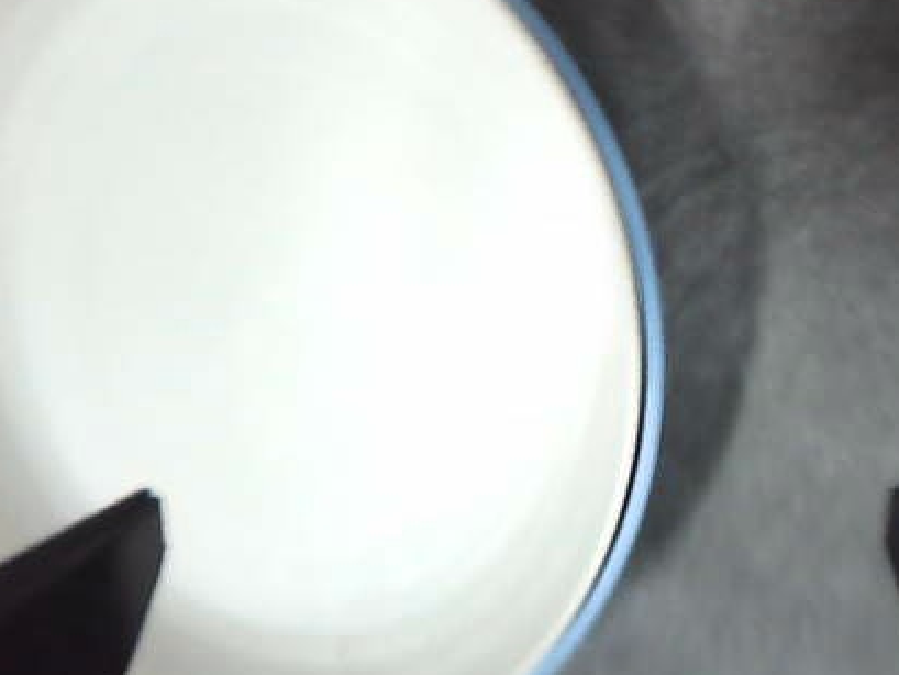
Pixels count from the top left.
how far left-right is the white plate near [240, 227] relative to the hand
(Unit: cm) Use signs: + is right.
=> -6.8
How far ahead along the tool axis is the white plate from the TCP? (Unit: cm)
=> 11.9
